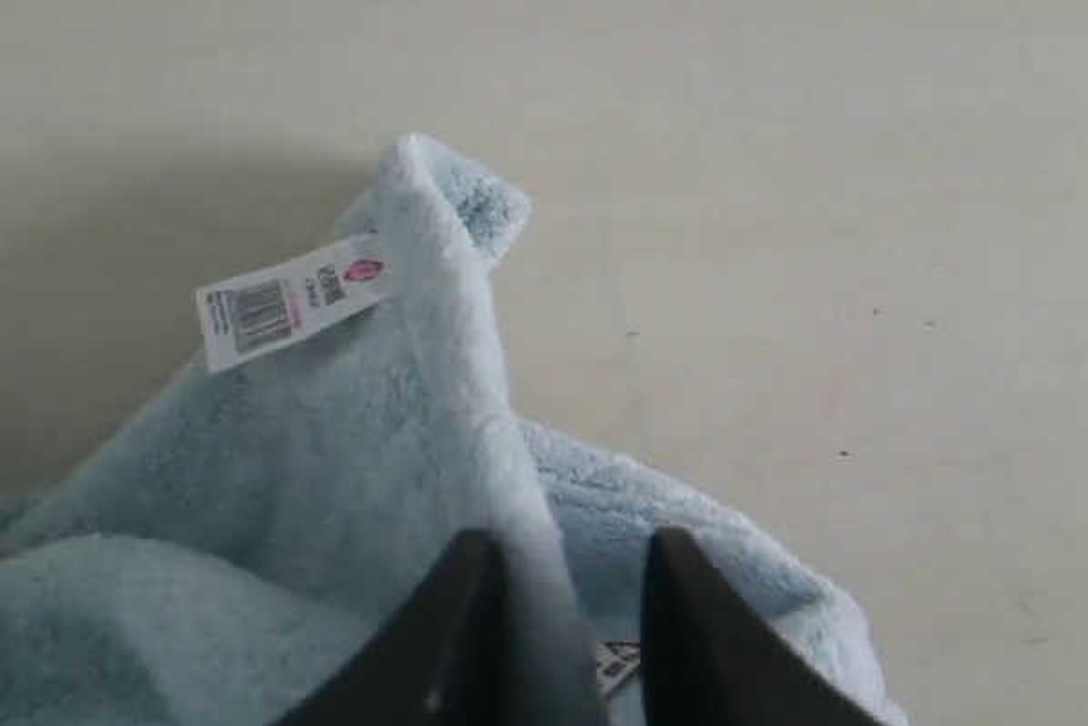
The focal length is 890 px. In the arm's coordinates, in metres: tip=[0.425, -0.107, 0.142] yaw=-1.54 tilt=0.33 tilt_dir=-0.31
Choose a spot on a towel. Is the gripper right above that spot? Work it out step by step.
Towel: at (264, 512)
Going straight down, the gripper lands at: (518, 437)
Error right in the picture ≈ -0.070 m
Error up in the picture ≈ -0.017 m
Picture right, in the arm's axes = (cos(yaw), sin(yaw)) = (cos(-1.54), sin(-1.54)) = (0.031, -1.000)
Picture up, in the arm's axes = (-sin(yaw), cos(yaw)) = (1.000, 0.031)
Move = error right × picture right + error up × picture up = -0.070 × (0.031, -1.000) + (-0.017) × (1.000, 0.031) = (-0.019, 0.069) m
New position = tip + move = (0.425, -0.107) + (-0.019, 0.069) = (0.406, -0.038) m
Distance to move = √((-0.019)² + 0.069²) = 0.072 m
Lined up (within 0.02 m)? 0.072 ≥ 0.02, so no
